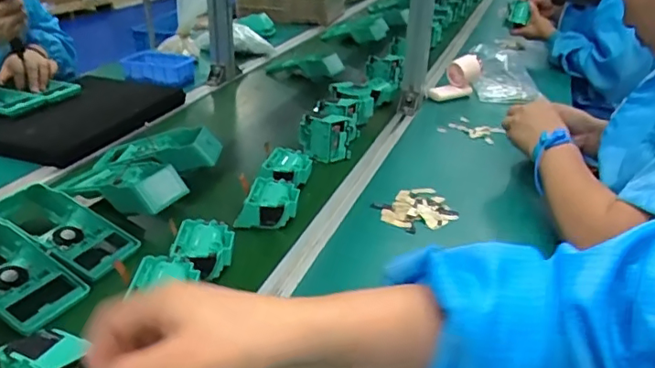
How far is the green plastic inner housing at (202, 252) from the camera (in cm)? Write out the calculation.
Opposite edges: (169, 250), (233, 250)
Actual size ≈ 7.2 cm
Size in the image = 233 − 169 = 64 px
Focal length ≈ 550 px
Depth = focal length × actual size ÷ size in the image = 550 × 7.2 ÷ 64 = 61.9 cm
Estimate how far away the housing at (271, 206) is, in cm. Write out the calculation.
Opposite edges: (234, 227), (300, 189)
Actual size ≈ 10.0 cm
Size in the image = √((300 − 234)² + (227 − 189)²) = 76 px
Depth = focal length × actual size ÷ size in the image = 550 × 10.0 ÷ 76 = 72.4 cm
